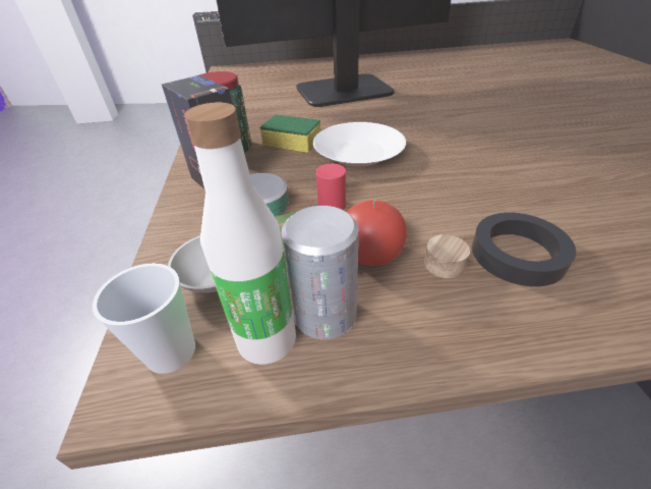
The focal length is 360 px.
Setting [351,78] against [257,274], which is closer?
[257,274]

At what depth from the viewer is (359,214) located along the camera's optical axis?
1.321 ft

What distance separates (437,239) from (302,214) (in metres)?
0.193

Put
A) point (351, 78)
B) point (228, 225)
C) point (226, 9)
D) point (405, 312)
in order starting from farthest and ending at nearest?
point (351, 78), point (226, 9), point (405, 312), point (228, 225)

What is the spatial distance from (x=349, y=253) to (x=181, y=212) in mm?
346

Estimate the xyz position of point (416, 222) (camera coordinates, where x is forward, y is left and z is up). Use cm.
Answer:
(50.1, -12.7, 3.0)

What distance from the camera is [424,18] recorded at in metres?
0.872

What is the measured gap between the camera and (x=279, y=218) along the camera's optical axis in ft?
1.554

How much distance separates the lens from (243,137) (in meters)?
0.660

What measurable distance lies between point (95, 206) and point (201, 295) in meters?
2.020

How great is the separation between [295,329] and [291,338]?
0.025 m

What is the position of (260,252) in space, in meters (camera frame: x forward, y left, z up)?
(0.260, 0.047, -0.005)

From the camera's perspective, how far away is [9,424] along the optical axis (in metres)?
1.125

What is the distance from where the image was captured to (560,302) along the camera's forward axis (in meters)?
0.387

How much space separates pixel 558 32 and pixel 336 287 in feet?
4.682

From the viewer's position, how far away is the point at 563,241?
42.3 centimetres

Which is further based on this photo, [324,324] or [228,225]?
[324,324]

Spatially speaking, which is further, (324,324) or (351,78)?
(351,78)

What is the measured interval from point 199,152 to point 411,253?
30.5cm

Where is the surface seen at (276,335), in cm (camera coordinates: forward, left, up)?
(32.4, 4.4, -8.2)

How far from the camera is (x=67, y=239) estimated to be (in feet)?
5.968

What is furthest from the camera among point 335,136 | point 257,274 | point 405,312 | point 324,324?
point 335,136

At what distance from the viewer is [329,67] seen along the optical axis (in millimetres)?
1091
